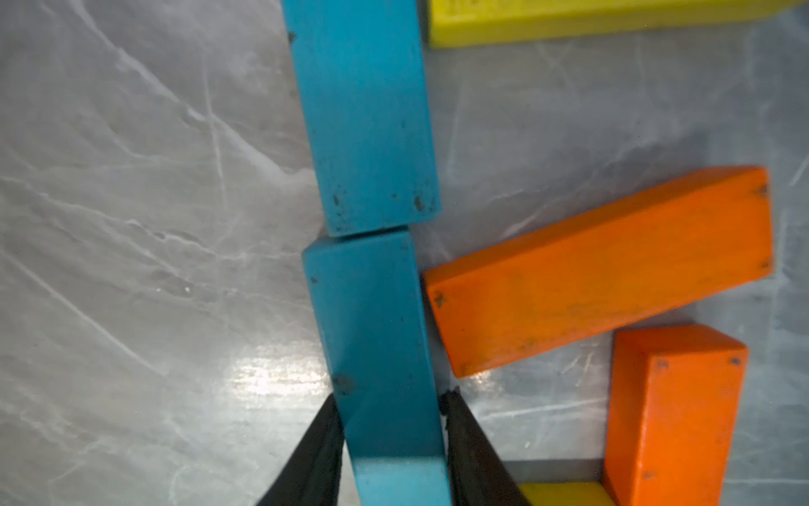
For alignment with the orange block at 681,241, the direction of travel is right.
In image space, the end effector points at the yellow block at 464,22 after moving up.
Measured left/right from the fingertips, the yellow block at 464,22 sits 0.6 inches right.
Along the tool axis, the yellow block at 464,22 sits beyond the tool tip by 0.6 inches.
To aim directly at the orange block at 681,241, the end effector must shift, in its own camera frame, up.
